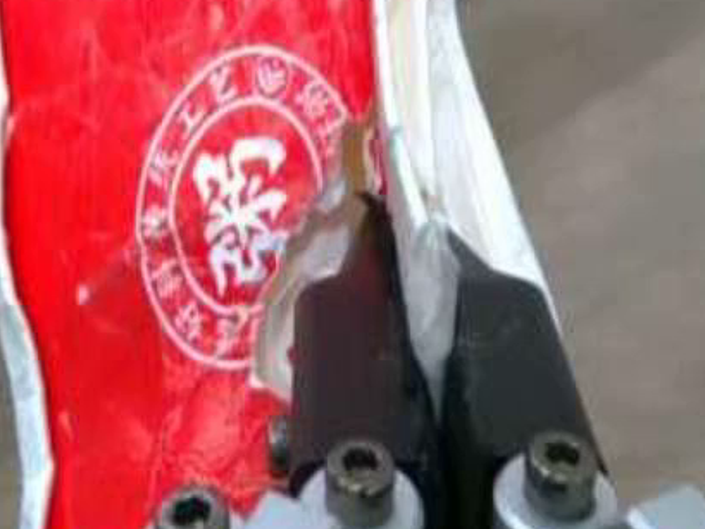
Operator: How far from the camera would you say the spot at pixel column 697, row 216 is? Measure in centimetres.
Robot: The camera is 53.6 cm from the spot at pixel column 697, row 216.
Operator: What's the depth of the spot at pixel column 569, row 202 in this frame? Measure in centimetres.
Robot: 55.4 cm from the camera.
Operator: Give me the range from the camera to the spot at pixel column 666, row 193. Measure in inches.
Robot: Somewhere near 21.6 in.
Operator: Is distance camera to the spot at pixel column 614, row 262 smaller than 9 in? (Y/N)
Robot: N
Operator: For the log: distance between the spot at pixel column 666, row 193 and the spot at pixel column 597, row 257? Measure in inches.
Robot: It comes to 2.6 in.
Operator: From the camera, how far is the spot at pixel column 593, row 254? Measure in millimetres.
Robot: The spot at pixel column 593, row 254 sits about 525 mm away.
